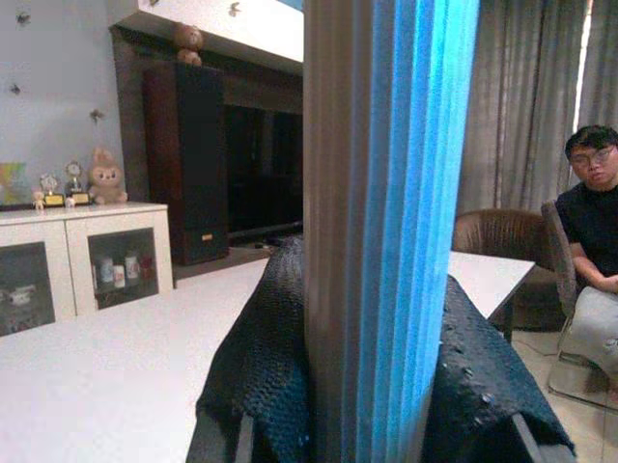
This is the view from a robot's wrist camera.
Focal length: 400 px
Operator: Estimate depth: the point at (84, 269). Reply in plain English.
Robot: Maybe 1172mm.
Operator: The point at (355, 407) or the point at (600, 145), farther from camera? Reply in plain English.
Robot: The point at (600, 145) is deeper.
Operator: What's the spatial distance between the point at (600, 145) and the point at (60, 285)? Reply in plain English.
Robot: The distance is about 1817mm.
Operator: As seen in the photo, which lies farther from the camera: the point at (554, 416) or the point at (27, 296)? Reply in plain English.
Robot: Looks like the point at (27, 296).
